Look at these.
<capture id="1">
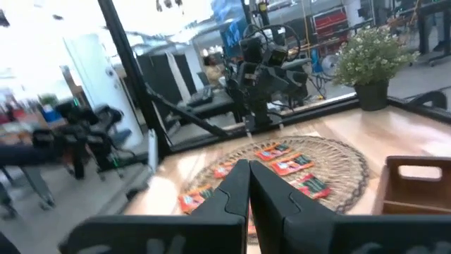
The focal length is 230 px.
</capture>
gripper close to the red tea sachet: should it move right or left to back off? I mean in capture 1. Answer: left
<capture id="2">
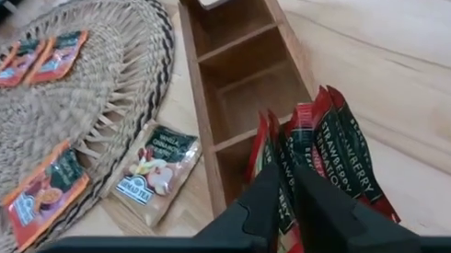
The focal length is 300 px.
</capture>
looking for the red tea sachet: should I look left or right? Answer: left
